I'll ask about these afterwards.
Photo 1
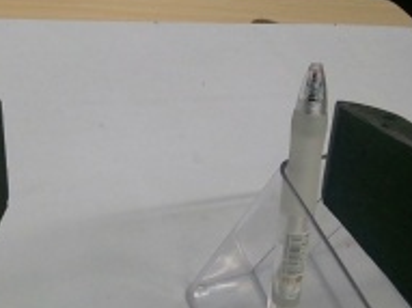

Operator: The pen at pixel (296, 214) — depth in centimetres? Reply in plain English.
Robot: 17.3 centimeters or so.
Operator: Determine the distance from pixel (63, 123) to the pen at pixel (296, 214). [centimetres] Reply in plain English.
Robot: Best guess: 16.3 centimeters.
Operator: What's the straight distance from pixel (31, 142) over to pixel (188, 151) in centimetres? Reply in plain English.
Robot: It's about 9.8 centimeters.
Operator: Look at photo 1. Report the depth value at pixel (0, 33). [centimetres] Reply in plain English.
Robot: Depth: 31.0 centimeters.
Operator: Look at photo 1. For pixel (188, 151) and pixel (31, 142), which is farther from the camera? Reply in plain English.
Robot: That's pixel (188, 151).
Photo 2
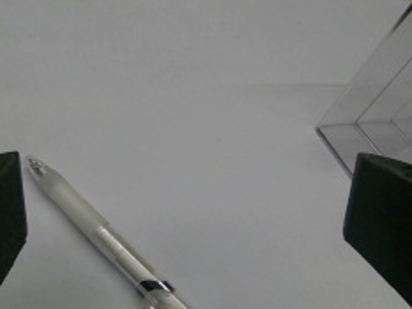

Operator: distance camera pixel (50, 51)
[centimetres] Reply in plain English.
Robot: Pixel (50, 51) sits about 25.3 centimeters away.
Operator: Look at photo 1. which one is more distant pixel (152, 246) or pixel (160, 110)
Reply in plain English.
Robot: That's pixel (160, 110).
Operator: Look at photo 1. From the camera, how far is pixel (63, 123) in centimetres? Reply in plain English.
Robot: It's 27.8 centimeters away.
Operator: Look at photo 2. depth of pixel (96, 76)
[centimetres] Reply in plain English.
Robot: 25.1 centimeters, roughly.
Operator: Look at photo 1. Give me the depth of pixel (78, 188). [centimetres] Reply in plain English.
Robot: 25.3 centimeters from the camera.
